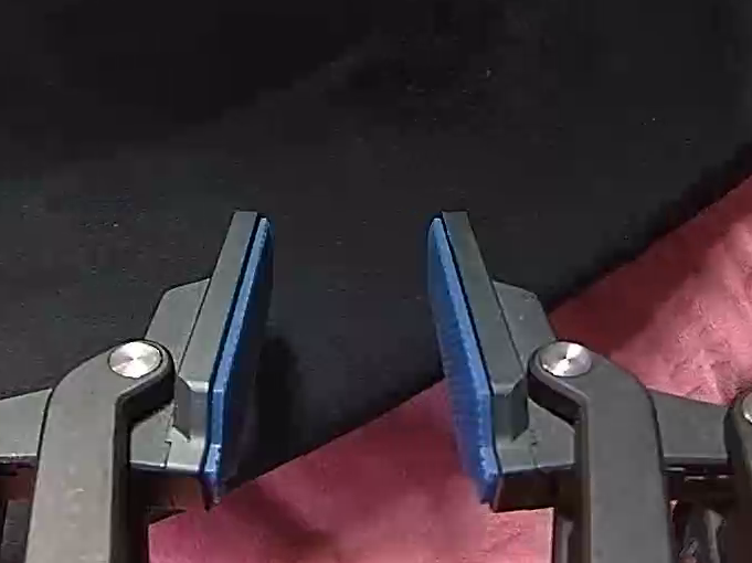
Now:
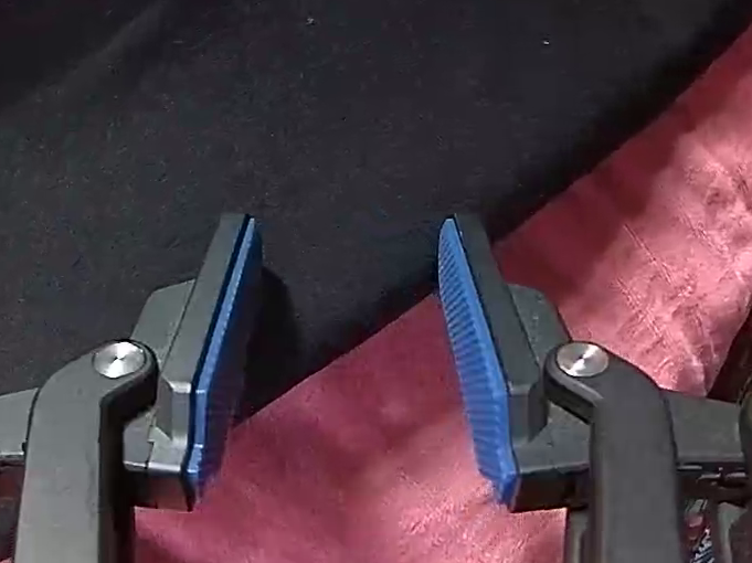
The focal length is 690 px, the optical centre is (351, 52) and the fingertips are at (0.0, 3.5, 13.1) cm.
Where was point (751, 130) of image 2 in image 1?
out of view
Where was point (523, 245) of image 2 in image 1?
[606, 292]
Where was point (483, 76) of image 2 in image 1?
[597, 149]
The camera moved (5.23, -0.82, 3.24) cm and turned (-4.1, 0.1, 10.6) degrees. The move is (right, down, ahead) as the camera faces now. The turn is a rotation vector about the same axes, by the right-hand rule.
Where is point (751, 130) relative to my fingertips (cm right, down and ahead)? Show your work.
Match in image 1: out of view, so can't triangulate
Depth ≈ 23.4 cm
Right of the camera ≈ 15.5 cm
Down from the camera ≈ 3.0 cm
Offset = (right, down, depth) − fingertips = (15.5, 3.0, 23.4) − (0.0, 3.5, 13.1) = (15.5, -0.5, 10.3) cm
Between the fingers? no
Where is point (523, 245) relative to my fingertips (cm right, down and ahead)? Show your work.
Match in image 1: (606, 292)
Lens distortion: too large to triangulate
Depth ≈ 18.7 cm
Right of the camera ≈ 4.9 cm
Down from the camera ≈ 5.5 cm
Offset = (right, down, depth) − fingertips = (4.9, 5.5, 18.7) − (0.0, 3.5, 13.1) = (4.9, 2.0, 5.6) cm
Between the fingers? no
